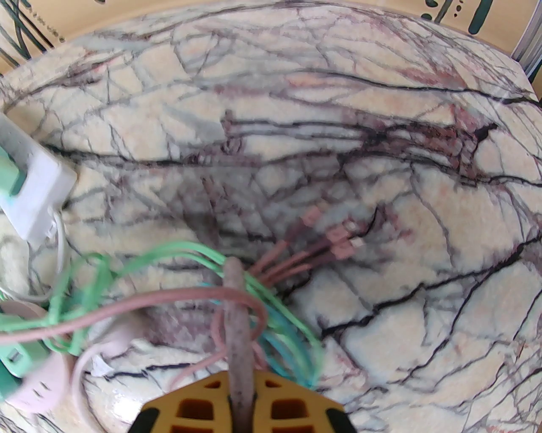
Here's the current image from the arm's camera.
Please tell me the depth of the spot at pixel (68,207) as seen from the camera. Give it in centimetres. approx. 22.2 centimetres
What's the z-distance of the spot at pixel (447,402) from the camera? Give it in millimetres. approx. 134 millimetres
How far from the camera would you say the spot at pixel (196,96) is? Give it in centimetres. approx. 22.9 centimetres
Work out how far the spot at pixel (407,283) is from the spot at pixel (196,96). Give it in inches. approx. 8.8 inches
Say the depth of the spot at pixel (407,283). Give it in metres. approx. 0.167 metres
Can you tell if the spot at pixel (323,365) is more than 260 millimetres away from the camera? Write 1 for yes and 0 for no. 0
